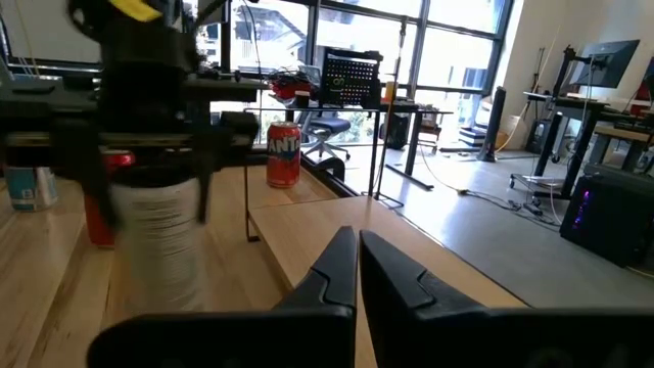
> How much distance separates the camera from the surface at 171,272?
25.5 cm
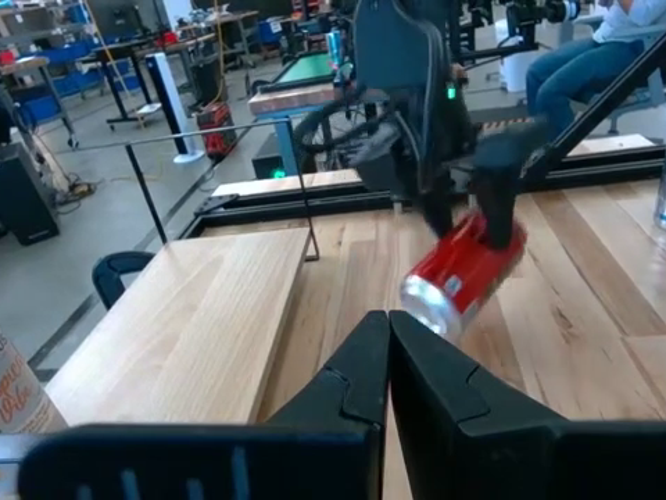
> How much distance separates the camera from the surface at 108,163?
448.9 cm
